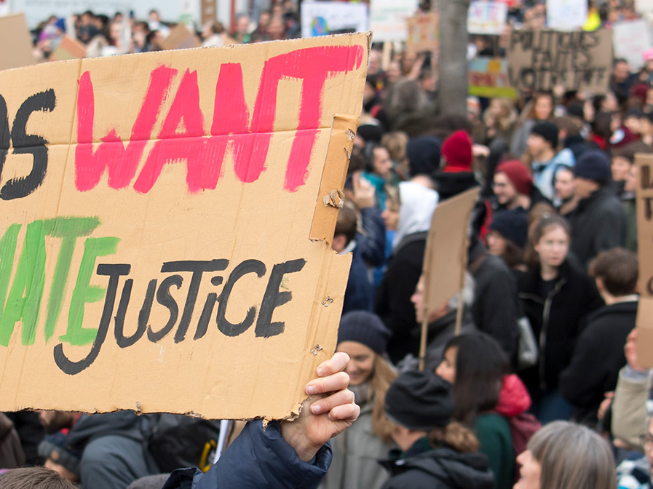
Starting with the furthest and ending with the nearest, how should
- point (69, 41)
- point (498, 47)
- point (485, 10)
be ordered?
point (498, 47) → point (485, 10) → point (69, 41)

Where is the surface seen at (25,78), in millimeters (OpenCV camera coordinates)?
(-603, -332, 2065)

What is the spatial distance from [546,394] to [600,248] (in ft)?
4.90

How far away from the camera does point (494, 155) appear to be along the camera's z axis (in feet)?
31.2

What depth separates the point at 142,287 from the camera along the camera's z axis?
1.80m

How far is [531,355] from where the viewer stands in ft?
18.4

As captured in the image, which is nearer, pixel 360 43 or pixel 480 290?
pixel 360 43

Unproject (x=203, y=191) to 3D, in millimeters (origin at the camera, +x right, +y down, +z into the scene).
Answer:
(-217, -94, 1791)

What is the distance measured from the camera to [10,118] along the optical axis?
207 cm

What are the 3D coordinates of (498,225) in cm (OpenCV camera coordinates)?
(110, -12, 640)

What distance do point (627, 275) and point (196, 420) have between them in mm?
2555

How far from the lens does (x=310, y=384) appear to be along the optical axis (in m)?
1.53

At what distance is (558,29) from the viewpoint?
1101 centimetres

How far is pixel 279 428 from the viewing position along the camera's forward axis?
1539mm

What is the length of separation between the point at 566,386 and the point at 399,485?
181 centimetres

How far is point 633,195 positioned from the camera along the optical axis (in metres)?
7.68

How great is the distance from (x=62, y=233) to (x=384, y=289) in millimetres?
3948

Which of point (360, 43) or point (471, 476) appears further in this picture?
point (471, 476)

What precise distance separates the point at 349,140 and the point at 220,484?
0.58 m

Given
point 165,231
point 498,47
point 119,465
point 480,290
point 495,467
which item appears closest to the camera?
point 165,231

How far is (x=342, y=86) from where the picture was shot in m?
1.66

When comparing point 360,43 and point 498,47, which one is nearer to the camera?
point 360,43

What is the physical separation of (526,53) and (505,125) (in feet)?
2.83
